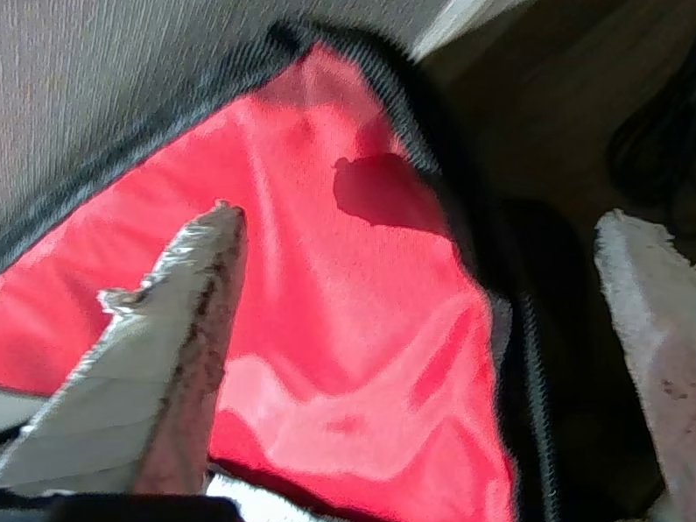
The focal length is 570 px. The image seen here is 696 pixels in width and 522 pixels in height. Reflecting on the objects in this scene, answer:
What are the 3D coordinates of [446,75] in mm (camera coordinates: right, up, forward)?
(44, 82, 249)

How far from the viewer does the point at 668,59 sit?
211 millimetres

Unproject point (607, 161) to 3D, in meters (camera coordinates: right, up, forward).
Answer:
(0.113, 0.043, 0.241)

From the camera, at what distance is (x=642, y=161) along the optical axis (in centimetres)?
23.0

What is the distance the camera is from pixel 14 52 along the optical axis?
0.15 meters

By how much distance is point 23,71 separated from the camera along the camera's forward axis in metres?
0.16

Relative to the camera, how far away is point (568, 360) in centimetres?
26.7

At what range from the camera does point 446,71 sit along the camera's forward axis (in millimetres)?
246

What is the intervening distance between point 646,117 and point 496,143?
0.240ft

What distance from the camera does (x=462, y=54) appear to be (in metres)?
0.24

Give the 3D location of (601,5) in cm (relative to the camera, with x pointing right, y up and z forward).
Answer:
(10.1, 10.1, 21.9)

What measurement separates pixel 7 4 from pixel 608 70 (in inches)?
8.26

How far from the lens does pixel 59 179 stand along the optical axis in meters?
0.22

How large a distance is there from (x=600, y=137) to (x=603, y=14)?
0.05m

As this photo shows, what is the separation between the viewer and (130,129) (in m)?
0.20

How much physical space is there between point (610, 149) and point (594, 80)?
1.18 inches

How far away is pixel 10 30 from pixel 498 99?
0.653 feet
